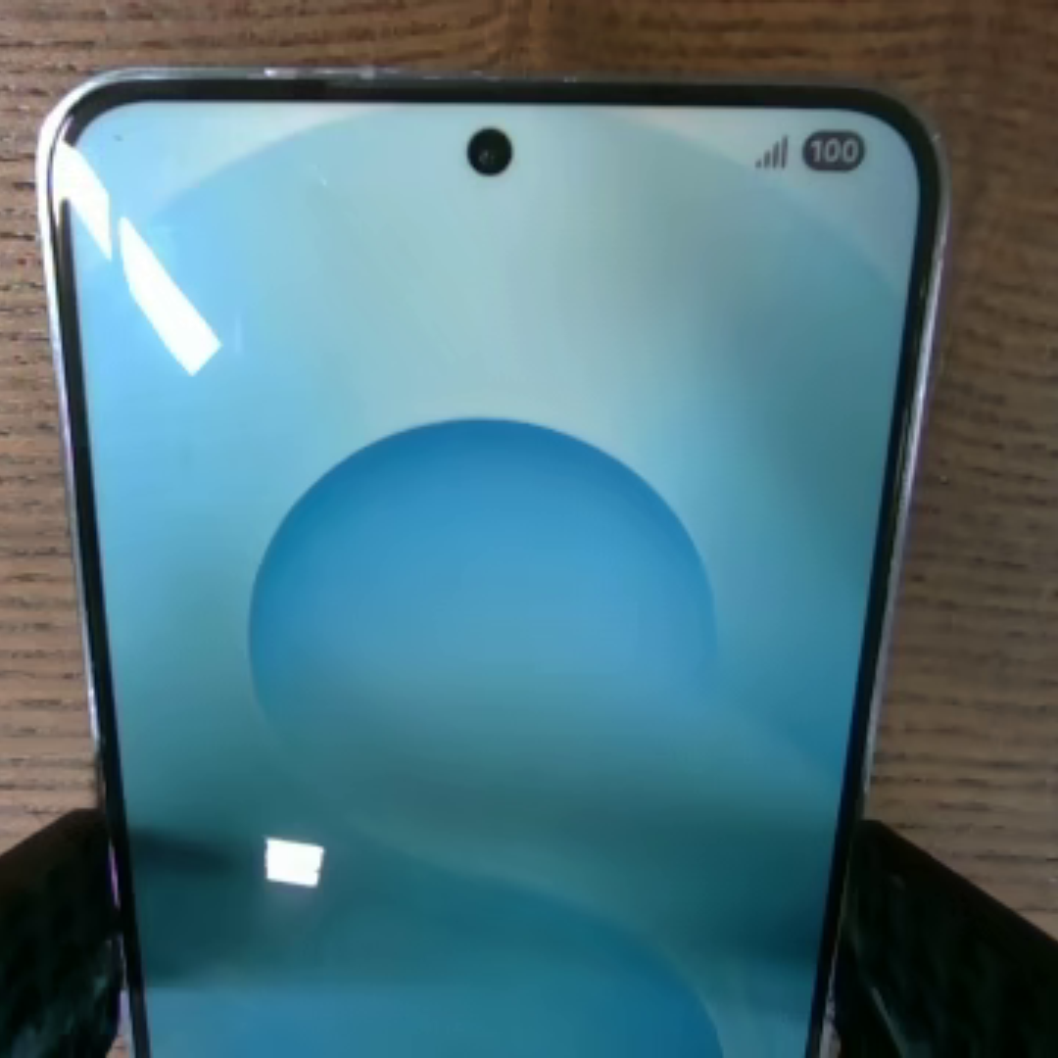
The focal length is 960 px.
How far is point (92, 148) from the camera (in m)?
0.073
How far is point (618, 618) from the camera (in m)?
0.082
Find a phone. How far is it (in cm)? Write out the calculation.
Pixel: (492, 327)
Opposite edges: (77, 564), (891, 564)
Apparent size = 891 - 77 = 814 px
Physical size ~ 7.0 cm
Depth = focal length * physical size / apparent size = 960 * 7.0 / 814 = 8.3 cm
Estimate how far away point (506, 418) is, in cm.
7.7
